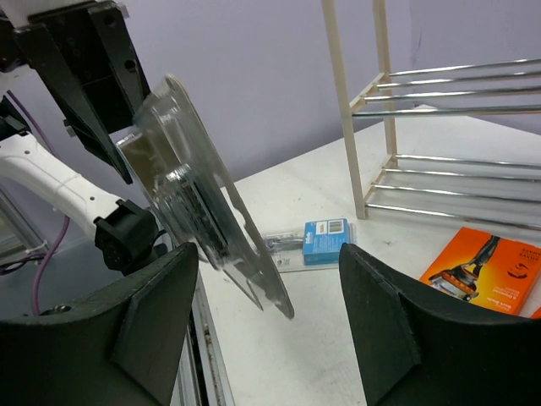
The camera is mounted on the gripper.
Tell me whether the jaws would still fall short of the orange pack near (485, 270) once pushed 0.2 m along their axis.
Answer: no
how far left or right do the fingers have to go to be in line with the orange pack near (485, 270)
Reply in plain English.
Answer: The side offset from the fingertips to the orange pack near (485, 270) works out to 0.263 m right.
